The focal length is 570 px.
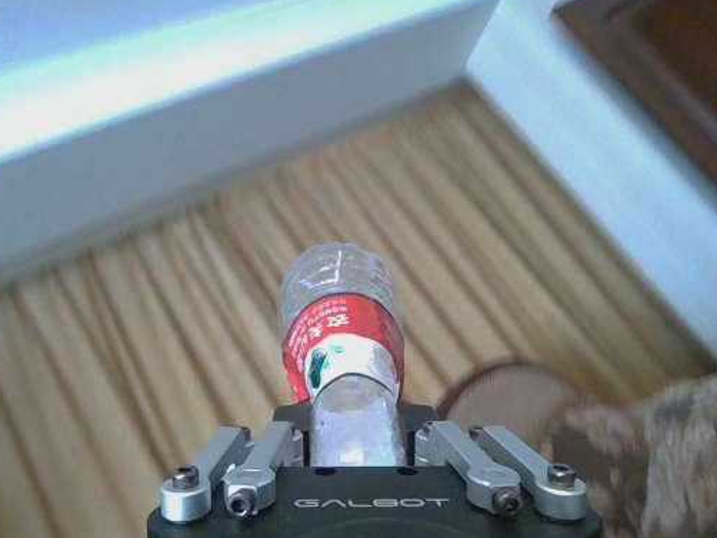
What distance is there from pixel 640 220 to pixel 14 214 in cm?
202.6

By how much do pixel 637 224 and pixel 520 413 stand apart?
0.975 m

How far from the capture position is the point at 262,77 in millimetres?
1627

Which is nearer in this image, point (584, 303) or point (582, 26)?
point (582, 26)

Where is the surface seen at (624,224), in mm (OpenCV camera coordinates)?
(973, -161, 2121)

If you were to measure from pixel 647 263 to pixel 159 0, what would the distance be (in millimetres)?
1825

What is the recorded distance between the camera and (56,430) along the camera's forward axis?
1.635 metres

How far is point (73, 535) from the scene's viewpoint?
59.77 inches

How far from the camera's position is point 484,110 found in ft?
8.709

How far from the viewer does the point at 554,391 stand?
1612 mm

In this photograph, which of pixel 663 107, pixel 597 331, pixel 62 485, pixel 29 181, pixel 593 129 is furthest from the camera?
pixel 597 331

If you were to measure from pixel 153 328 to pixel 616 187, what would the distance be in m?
1.710

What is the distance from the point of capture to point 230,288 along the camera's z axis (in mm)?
1990

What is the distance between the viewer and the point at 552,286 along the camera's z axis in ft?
7.718

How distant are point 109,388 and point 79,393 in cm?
9.0

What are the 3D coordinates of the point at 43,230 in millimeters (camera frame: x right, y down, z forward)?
(-942, -116, 1626)

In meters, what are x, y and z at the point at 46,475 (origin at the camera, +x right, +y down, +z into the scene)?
(-0.916, 0.609, 1.570)

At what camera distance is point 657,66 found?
1.834 meters

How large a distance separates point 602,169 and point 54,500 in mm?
2110

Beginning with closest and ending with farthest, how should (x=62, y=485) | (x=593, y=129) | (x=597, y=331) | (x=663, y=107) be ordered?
1. (x=62, y=485)
2. (x=663, y=107)
3. (x=593, y=129)
4. (x=597, y=331)

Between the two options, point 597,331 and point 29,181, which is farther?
point 597,331

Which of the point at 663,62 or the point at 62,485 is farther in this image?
the point at 663,62

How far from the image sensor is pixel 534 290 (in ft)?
7.609
